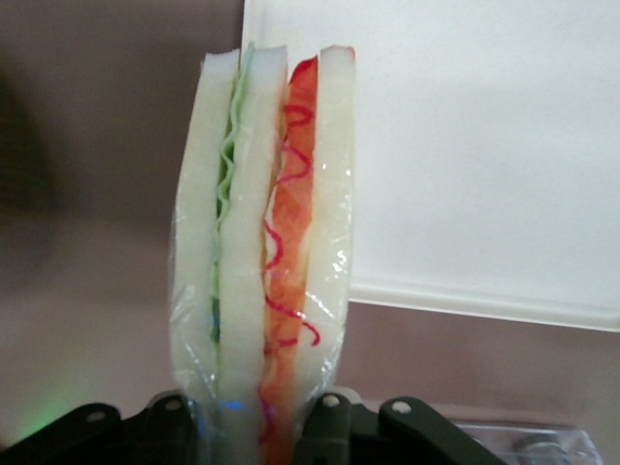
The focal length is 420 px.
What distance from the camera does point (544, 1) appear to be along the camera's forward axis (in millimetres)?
243

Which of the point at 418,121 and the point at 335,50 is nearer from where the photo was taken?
the point at 335,50

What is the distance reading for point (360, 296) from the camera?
36.0 cm

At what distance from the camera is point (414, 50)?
0.258 meters

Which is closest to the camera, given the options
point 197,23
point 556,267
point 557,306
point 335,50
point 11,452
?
point 11,452

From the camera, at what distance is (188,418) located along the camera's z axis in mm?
112

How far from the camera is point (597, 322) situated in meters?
0.384

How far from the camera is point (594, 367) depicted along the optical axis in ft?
1.374

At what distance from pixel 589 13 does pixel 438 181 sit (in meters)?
0.131

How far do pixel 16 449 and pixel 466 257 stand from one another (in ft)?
1.039

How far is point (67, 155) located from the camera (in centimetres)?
29.7

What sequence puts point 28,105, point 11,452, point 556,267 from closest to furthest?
point 11,452 → point 28,105 → point 556,267

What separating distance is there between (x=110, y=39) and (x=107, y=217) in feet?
0.427

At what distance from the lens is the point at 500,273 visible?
1.157 ft

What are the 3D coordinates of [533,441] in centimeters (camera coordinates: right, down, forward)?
(25.4, 23.7, 47.0)

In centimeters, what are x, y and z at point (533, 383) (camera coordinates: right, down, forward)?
(23.3, 15.7, 43.2)

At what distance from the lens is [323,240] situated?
0.371ft

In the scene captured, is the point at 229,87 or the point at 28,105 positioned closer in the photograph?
the point at 229,87

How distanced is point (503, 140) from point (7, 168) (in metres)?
0.352

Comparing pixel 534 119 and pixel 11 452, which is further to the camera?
pixel 534 119

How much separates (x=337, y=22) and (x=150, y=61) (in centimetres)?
11.9

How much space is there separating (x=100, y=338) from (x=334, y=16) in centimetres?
34.4

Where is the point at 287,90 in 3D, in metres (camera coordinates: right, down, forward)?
(-0.007, -0.043, 0.128)
